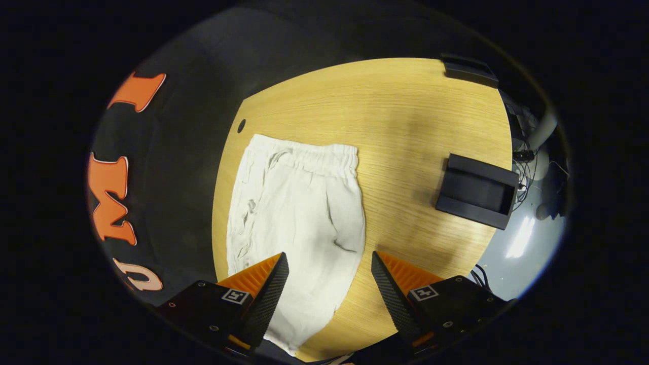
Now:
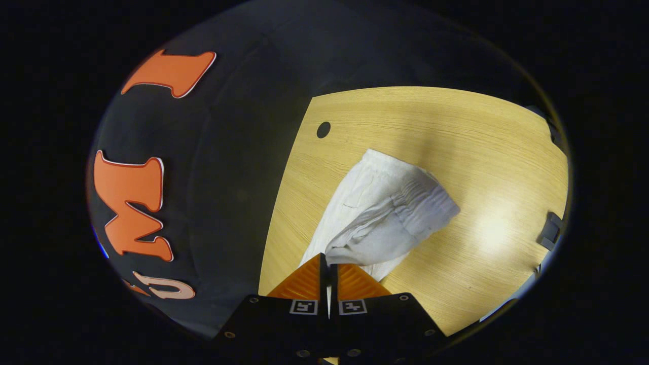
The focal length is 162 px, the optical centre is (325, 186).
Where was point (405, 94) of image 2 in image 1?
[292, 84]
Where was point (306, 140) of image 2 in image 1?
[231, 137]
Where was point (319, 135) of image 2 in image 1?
[238, 130]
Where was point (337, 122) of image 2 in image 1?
[252, 118]
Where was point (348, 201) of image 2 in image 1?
[243, 178]
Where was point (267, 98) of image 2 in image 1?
[203, 105]
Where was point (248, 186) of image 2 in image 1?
[190, 179]
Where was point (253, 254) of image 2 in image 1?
[202, 244]
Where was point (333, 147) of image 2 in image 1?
[243, 138]
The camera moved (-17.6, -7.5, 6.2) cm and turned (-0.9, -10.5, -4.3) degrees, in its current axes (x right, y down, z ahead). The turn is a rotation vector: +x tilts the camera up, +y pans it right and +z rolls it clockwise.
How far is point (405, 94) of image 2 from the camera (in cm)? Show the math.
In image 1: (292, 84)
Lens distortion: too large to triangulate
Depth: about 26.5 cm
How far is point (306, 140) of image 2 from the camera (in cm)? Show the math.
In image 1: (231, 137)
Lens distortion: too large to triangulate
Depth: about 50.1 cm
